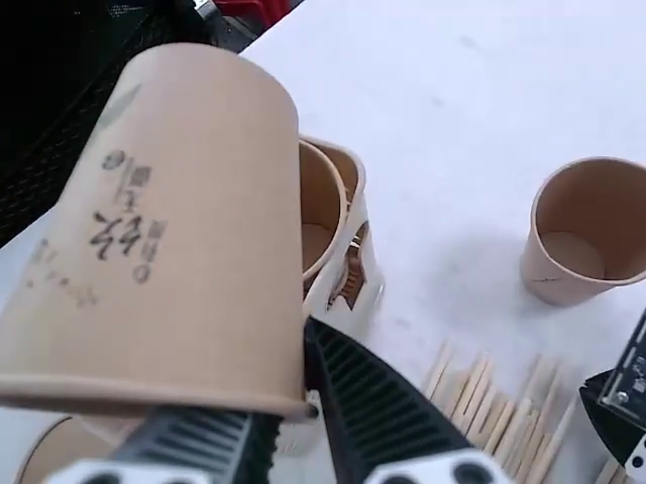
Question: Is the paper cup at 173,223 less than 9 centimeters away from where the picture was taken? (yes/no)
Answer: no

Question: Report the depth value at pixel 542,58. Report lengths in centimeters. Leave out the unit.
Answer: 34.3

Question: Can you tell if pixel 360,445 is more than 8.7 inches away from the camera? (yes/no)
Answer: no

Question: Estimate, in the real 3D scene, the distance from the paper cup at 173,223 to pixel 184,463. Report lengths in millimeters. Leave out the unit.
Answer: 61

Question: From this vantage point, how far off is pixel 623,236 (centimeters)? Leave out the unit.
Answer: 26.6

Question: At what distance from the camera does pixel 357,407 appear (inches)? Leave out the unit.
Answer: 4.8

